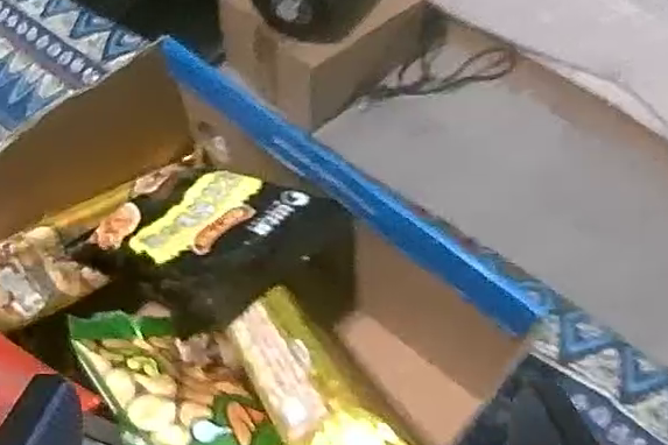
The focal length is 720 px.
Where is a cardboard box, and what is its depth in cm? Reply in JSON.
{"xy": [308, 82], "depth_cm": 85.0}
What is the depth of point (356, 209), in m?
0.30
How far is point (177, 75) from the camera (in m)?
0.35
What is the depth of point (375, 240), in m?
0.31
